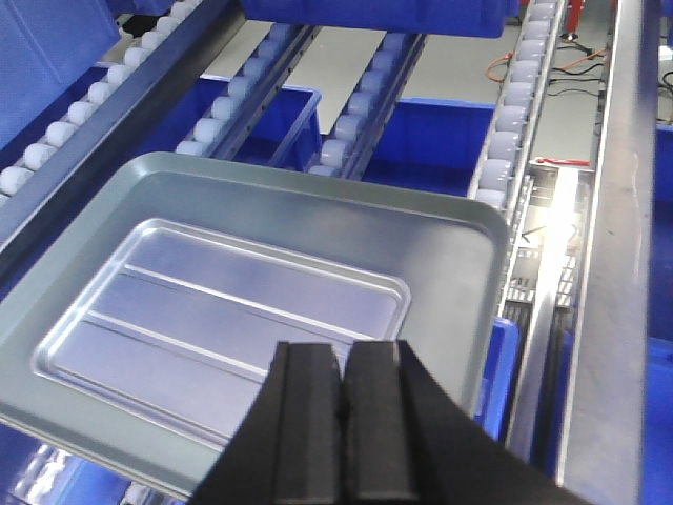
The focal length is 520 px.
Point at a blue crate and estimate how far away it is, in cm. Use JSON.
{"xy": [473, 18], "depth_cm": 52.5}
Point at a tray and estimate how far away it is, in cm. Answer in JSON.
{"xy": [134, 410], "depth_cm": 31.9}
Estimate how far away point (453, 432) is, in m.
0.08
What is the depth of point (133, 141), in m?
0.52
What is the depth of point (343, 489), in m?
0.07
